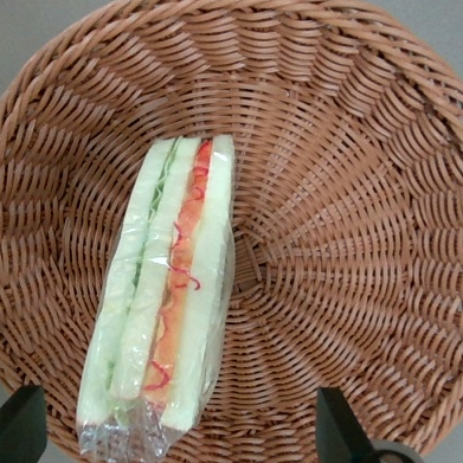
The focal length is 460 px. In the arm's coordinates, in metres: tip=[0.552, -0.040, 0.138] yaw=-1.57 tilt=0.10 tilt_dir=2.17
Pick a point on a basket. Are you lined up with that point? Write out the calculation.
Basket: pixel (381, 192)
Where the gripper would land: (193, 361)
Error right in the image: about 0.096 m
Error up in the image: about 0.058 m
Image right, in the arm's axes = (cos(yaw), sin(yaw)) = (cos(-1.57), sin(-1.57)) = (0.001, -1.000)
Image up, in the arm's axes = (-sin(yaw), cos(yaw)) = (1.000, 0.001)
Move = error right * image right + error up * image up = 0.096 * (0.001, -1.000) + 0.058 * (1.000, 0.001) = (0.058, -0.096) m
Goal = tip + move = (0.552, -0.040) + (0.058, -0.096) = (0.610, -0.136) m
Distance to move = sqrt(0.058^2 + (-0.096)^2) = 0.112 m
Lined up (within 0.02 m)? 0.112 >= 0.02, so no
